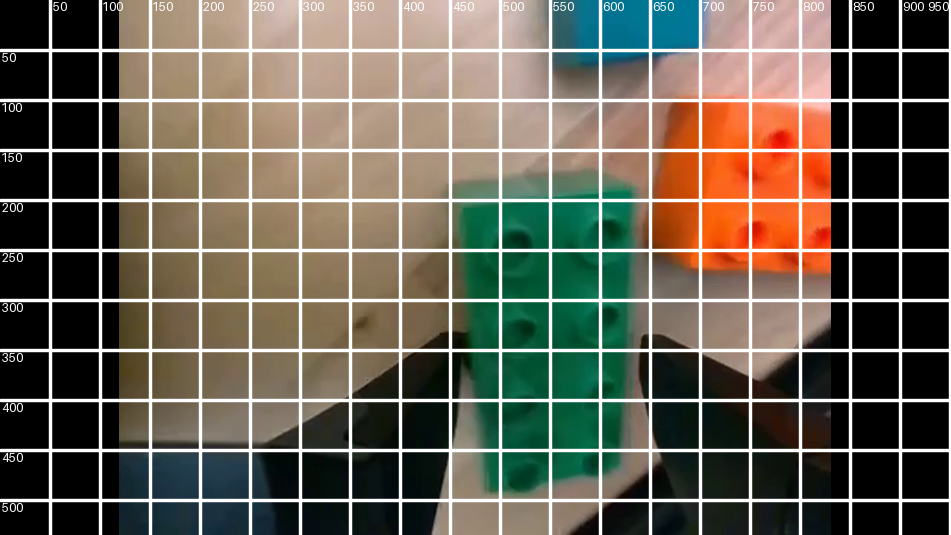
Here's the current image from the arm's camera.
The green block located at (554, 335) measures 0.032 m across.
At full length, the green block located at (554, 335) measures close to 0.066 m.
